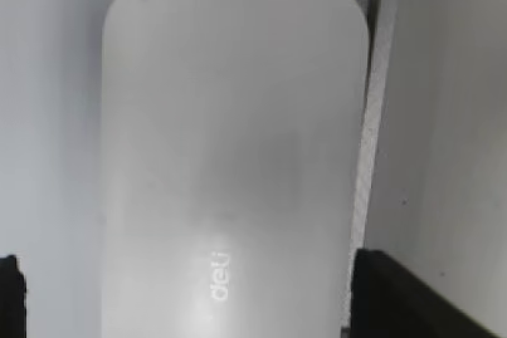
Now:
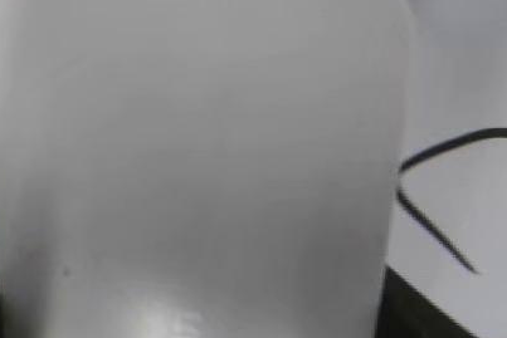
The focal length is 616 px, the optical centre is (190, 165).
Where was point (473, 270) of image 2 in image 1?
out of view
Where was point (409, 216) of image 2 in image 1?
out of view
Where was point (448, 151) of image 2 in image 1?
out of view
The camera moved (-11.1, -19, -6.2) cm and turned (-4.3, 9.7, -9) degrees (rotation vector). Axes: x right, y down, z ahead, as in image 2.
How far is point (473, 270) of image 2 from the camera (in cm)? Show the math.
Same point in image 1: out of view, so can't triangulate
Depth ~ 18.5 cm
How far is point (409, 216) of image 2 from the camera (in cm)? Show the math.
Same point in image 1: out of view, so can't triangulate
Depth ~ 17.8 cm
